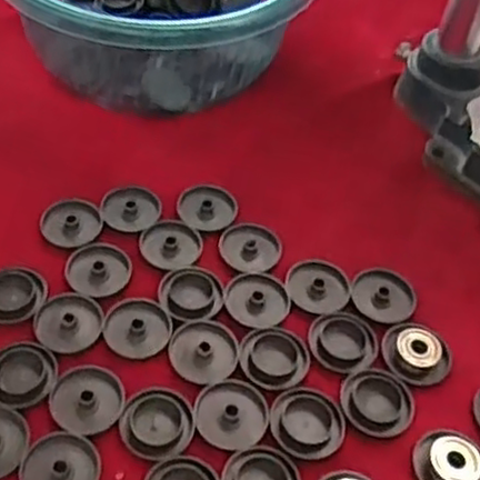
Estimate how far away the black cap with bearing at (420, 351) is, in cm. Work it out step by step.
Edge pixels: (381, 355), (450, 355)
True span ≈ 3.4 cm
Span in the image = 450 − 381 = 69 px
Focal length ≈ 770 px
Depth = focal length × true span ÷ span in the image = 770 × 3.4 ÷ 69 = 37.9 cm
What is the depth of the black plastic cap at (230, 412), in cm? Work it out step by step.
Edge pixels: (192, 416), (268, 416)
True span ≈ 3.4 cm
Span in the image = 268 − 192 = 76 px
Depth = focal length × true span ÷ span in the image = 770 × 3.4 ÷ 76 = 34.4 cm
